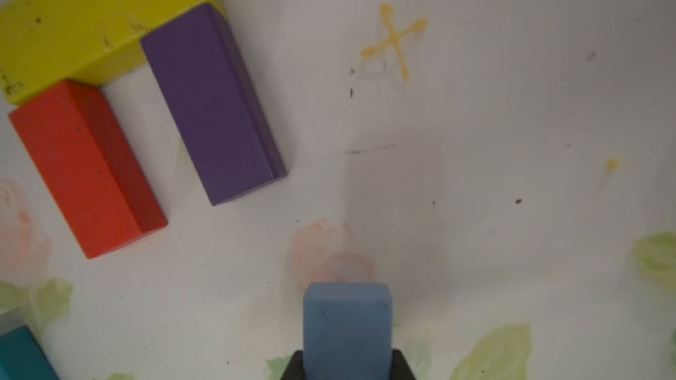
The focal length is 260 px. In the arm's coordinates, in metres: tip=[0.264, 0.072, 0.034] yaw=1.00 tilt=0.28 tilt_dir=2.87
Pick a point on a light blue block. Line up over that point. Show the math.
Light blue block: at (347, 322)
Where the gripper would land: (348, 356)
Offset right in the image ≈ 0.001 m
Offset up in the image ≈ 0.022 m
Image right, in the arm's axes = (cos(yaw), sin(yaw)) = (cos(1.00), sin(1.00)) = (0.540, 0.841)
Image up, in the arm's axes = (-sin(yaw), cos(yaw)) = (-0.841, 0.540)
Move = offset right · image right + offset up · image up = 0.001 · (0.540, 0.841) + 0.022 · (-0.841, 0.540) = (-0.018, 0.013) m
Target = tip + move = (0.264, 0.072) + (-0.018, 0.013) = (0.246, 0.085) m
Length of the move = √((-0.018)² + 0.013²) = 0.022 m
Lined up before the move (within 0.02 m)? 0.022 ≥ 0.02, so no
